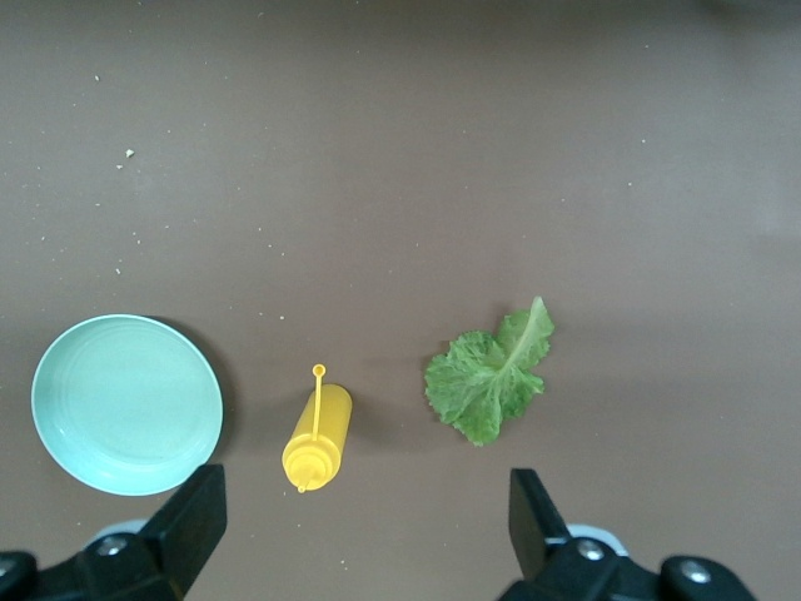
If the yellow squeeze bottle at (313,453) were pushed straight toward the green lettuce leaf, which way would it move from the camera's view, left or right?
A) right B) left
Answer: A
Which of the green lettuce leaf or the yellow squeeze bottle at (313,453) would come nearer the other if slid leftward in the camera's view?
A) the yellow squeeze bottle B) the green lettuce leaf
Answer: B
